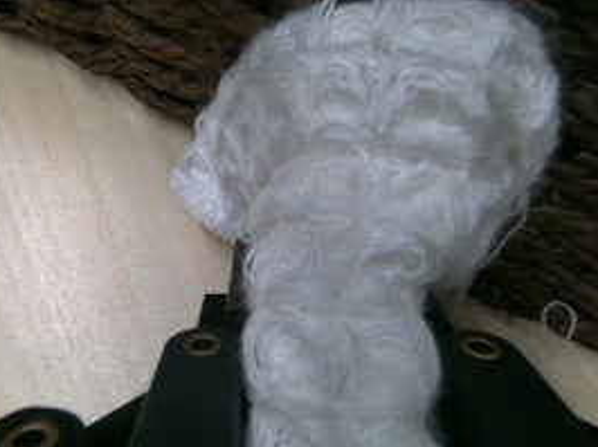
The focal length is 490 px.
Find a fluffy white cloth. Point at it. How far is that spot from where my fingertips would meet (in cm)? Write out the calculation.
Where the fingertips would meet: pixel (303, 259), depth ≈ 11.2 cm
Fluffy white cloth: pixel (363, 160), depth ≈ 6.6 cm
Forward = object depth − fingertip depth = 6.6 − 11.2 = -4.6 cm
Right of the fingertips ≈ 0.4 cm
Down from the fingertips ≈ -1.6 cm
Total distance = √(forward² + right² + down²) = √((-4.6)² + 0.4² + (-1.6)²) = 4.9 cm
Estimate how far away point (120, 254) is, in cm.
11.9
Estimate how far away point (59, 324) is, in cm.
11.3
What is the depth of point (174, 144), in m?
0.13
